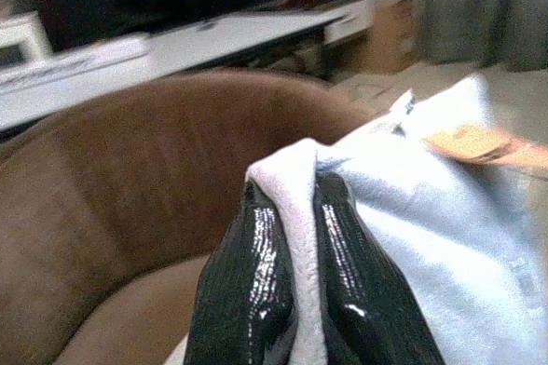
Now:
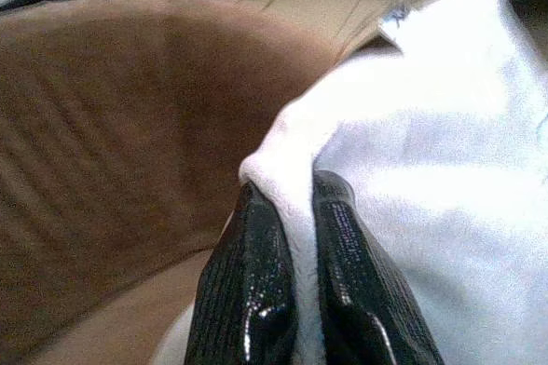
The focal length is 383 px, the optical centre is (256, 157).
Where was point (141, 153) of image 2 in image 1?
[240, 163]
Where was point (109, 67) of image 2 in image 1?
[235, 110]
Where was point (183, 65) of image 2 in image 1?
[277, 116]
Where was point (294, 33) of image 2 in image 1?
[346, 108]
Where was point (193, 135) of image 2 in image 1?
hidden
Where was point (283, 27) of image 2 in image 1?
[341, 103]
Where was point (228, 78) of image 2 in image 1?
[301, 128]
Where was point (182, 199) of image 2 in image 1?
hidden
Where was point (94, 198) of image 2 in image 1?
[207, 184]
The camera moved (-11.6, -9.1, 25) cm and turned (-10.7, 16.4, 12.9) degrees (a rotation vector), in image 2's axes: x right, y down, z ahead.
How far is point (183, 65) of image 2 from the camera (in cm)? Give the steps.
Same point in image 1: (277, 116)
Lens distortion: small
Without the rotation = (277, 116) rotated by (10.7, -16.4, -12.9) degrees = (146, 48)
Parallax in x = 146 − 183 = -37 px
Pixels from centre = 146 − 256 = -110 px
Depth = (focal length × move right − pixels from centre × move ahead) / parallax = (383 × (-11.6) − (-110) × 25) / (-37) = (-4442.8 − (-2750)) / (-37) = -1692.8 / (-37) = 45.8 cm
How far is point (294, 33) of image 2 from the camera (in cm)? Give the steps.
Same point in image 1: (346, 108)
Lens distortion: small
Without the rotation = (346, 108) rotated by (10.7, -16.4, -12.9) degrees = (215, 27)
Parallax in x = 215 − 294 = -79 px
Pixels from centre = 215 − 256 = -41 px
Depth = (focal length × move right − pixels from centre × move ahead) / parallax = (383 × (-11.6) − (-41) × 25) / (-79) = (-4442.8 − (-1025)) / (-79) = -3417.8 / (-79) = 43.3 cm
